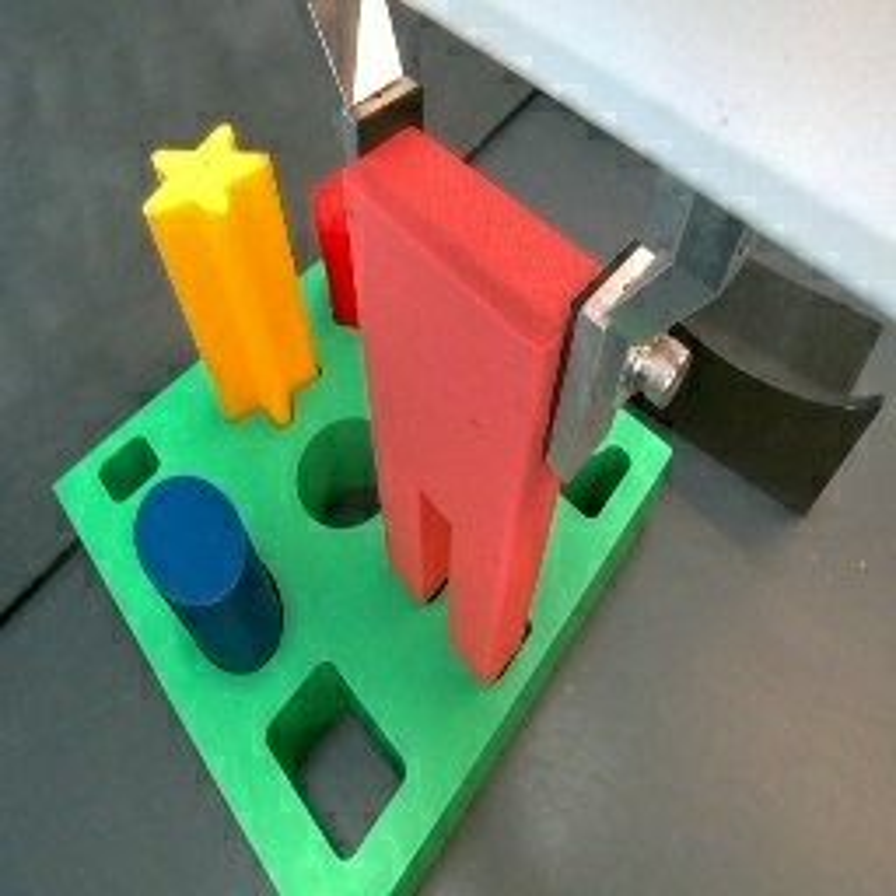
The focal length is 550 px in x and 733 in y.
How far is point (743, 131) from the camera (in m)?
0.062
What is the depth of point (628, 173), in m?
0.479
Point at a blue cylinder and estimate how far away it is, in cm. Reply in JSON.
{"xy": [208, 572], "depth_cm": 20.1}
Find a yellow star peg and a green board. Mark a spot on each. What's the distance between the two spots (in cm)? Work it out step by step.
Yellow star peg: pixel (232, 278), depth ≈ 23.9 cm
Green board: pixel (407, 824), depth ≈ 20.6 cm
Gap in the image plane ≈ 18.1 cm
Depth gap = 23.9 - 20.6 = 3.3 cm
Total distance = sqrt(gap in the image plane^2 + depth gap^2) = sqrt(18.1^2 + 3.3^2) = 18.4 cm
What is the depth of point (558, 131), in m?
0.514
